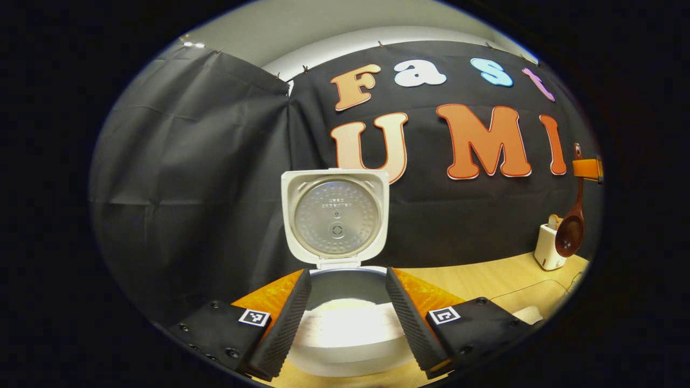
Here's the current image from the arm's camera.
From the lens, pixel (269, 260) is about 70 cm away.
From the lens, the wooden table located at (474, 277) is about 41 cm away.
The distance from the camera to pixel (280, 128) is 90 cm.
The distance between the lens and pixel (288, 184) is 36 cm.
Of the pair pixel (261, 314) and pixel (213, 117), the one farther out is pixel (213, 117).
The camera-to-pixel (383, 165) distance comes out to 63 cm.
